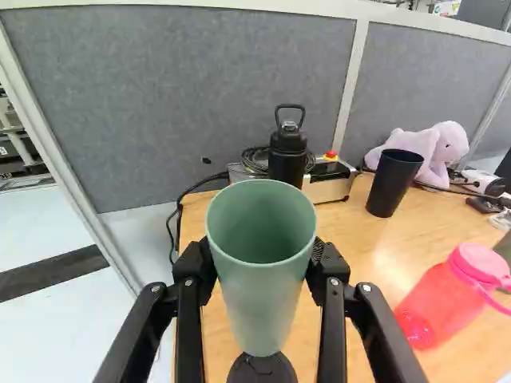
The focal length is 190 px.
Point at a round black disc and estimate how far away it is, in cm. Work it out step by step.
Pixel: (263, 371)
Opposite edges: (231, 367), (293, 367)
Size in pixels = 293 - 231 = 62 px
Actual size: about 8.4 cm
Depth = focal length * actual size / size in pixels = 190 * 8.4 / 62 = 25.7 cm
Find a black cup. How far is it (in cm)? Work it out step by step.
Pixel: (393, 181)
Opposite edges: (382, 217), (405, 150)
Size in pixels = sqrt((405 - 382)^2 + (217 - 150)^2) = 71 px
Actual size: about 17.9 cm
Depth = focal length * actual size / size in pixels = 190 * 17.9 / 71 = 47.9 cm
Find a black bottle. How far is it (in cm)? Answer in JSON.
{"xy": [287, 155], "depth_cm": 34.3}
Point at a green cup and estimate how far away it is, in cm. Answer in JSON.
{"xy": [263, 307], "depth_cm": 12.6}
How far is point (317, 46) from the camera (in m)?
0.53
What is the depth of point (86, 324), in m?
0.88
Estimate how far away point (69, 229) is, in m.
1.42
